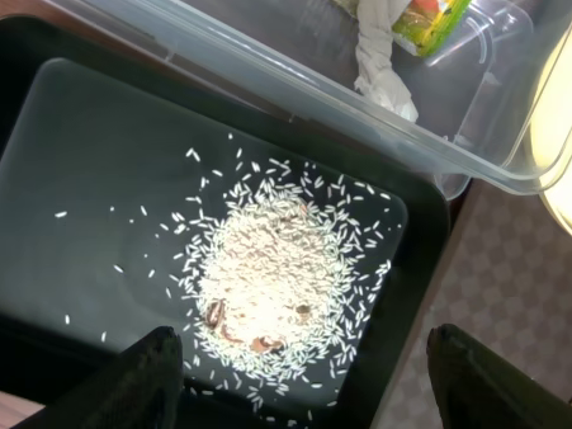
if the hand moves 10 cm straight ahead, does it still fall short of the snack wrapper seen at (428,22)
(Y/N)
Y
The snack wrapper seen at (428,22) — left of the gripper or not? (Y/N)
N
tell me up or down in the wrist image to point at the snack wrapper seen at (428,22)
Up
